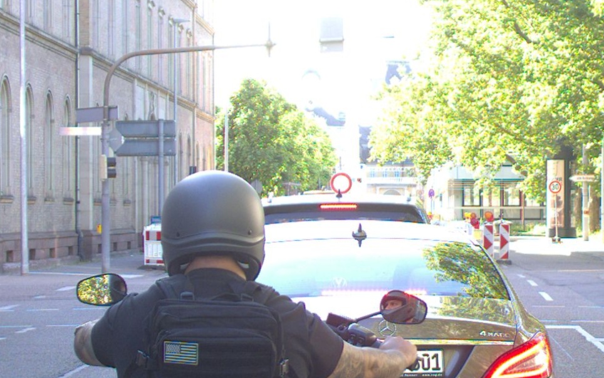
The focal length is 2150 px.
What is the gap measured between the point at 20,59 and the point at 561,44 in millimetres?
26765

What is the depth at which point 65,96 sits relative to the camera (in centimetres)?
5597

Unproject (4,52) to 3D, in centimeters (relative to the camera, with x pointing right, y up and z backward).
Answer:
(-667, 305, -4876)

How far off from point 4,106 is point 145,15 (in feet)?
71.6

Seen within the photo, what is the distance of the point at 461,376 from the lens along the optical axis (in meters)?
9.59

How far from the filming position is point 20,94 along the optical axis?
50.9 metres

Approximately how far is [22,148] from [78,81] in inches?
280

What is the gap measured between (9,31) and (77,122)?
9127 millimetres

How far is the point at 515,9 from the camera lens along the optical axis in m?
76.7

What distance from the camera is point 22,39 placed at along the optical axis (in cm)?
5005

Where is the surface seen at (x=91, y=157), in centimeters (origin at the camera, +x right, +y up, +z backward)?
(-586, 86, -6044)

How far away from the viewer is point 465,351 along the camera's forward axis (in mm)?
9841

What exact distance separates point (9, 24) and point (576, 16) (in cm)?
2689

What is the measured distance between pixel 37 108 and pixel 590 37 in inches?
952

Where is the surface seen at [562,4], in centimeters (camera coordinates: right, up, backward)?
(858, 605, -7043)

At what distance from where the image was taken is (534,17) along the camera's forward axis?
75269 mm

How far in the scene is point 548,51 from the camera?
75218mm

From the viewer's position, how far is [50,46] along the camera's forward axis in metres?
53.7
